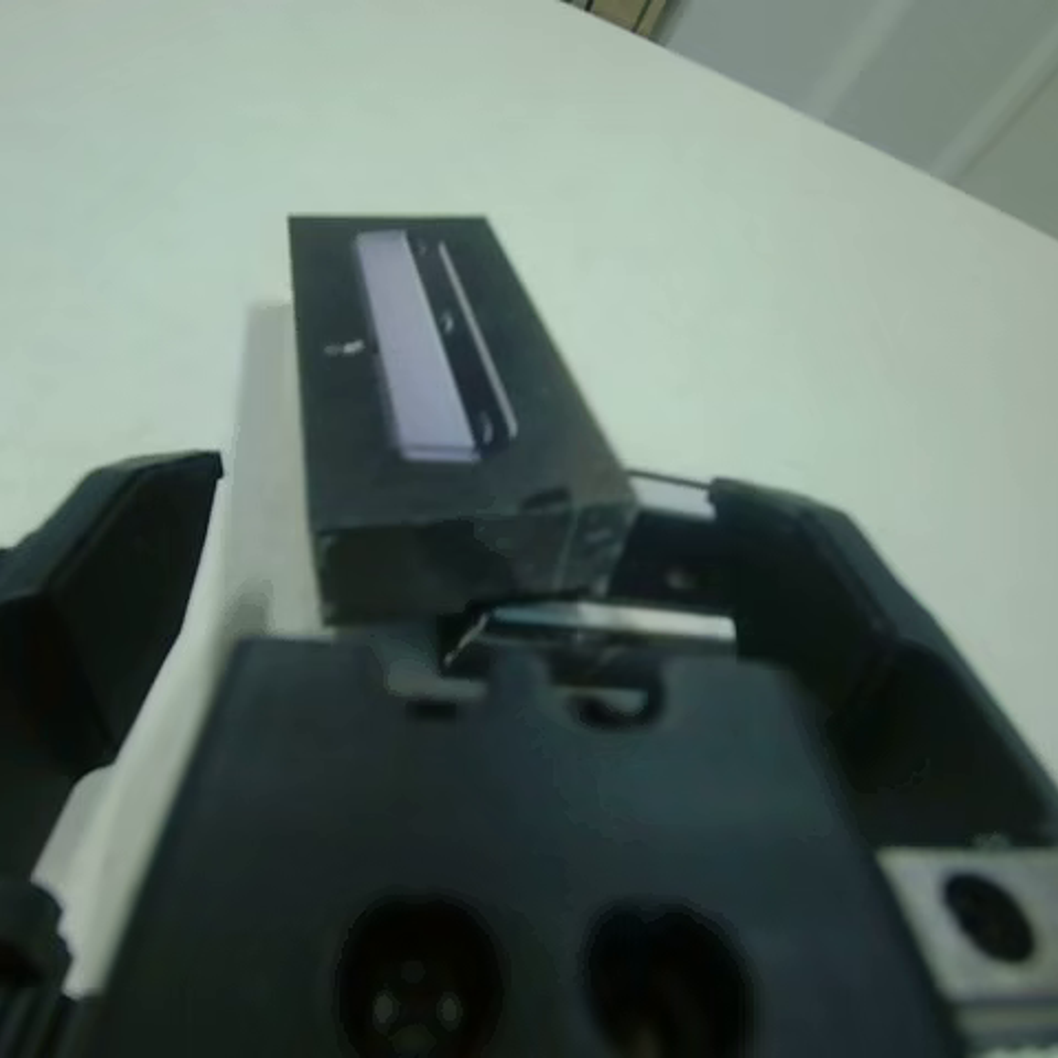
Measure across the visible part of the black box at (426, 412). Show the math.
Actual span ≈ 5.1 cm
Endpoints: (302, 421), (583, 402)
Span in pixels = √((583 − 302)² + (421 − 402)²) = 282 px
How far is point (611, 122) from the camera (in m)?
0.371
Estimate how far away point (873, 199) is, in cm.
48.4
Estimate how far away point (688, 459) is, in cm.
20.7
